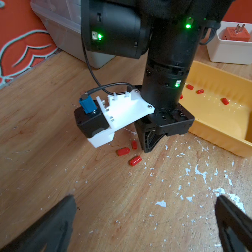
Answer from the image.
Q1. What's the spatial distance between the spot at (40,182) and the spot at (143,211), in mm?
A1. I get 195 mm.

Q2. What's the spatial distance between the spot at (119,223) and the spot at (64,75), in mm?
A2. I get 378 mm.

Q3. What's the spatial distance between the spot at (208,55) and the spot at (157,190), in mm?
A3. I get 443 mm.

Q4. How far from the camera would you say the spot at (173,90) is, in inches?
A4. It's roughly 6.9 in from the lens.

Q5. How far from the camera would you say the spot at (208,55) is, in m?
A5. I'd estimate 0.443 m.

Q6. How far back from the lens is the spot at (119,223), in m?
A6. 0.239 m, roughly.

